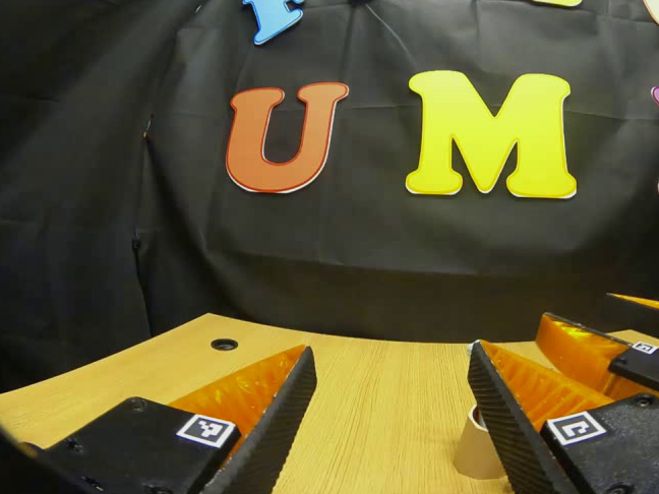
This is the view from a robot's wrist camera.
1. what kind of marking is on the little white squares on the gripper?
black-and-white square fiducial codes
2. The point at 361,328 or the point at 442,377: which one is farther away from the camera?
It's the point at 361,328.
3. how far past the point at 466,439 is the point at 635,182, depth-wise
Roughly 7.3 inches.
4. Of the point at 207,75 and the spot at pixel 477,446, which has the smaller depth?
It's the spot at pixel 477,446.
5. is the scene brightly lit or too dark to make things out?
brightly lit
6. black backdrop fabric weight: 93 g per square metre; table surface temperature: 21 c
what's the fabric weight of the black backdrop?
the black backdrop's fabric weight is 93 g per square metre.
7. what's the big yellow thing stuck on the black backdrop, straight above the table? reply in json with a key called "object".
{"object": "letter m cutout"}
